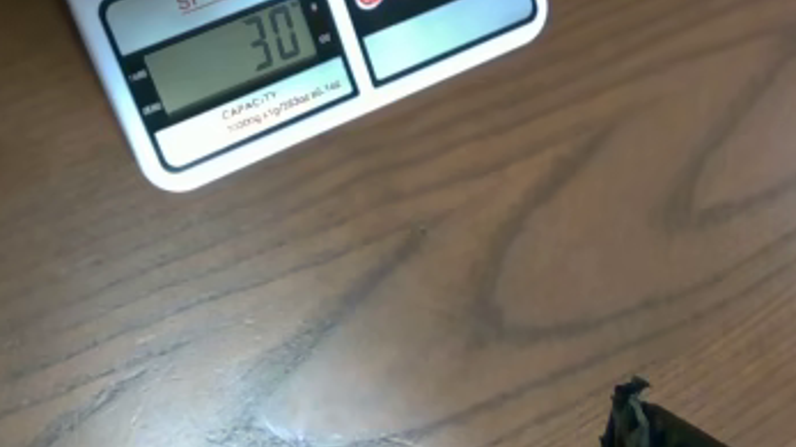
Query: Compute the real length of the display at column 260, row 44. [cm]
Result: 5.1 cm
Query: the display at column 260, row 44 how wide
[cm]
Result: 1.9 cm
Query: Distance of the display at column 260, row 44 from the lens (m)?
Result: 0.230 m
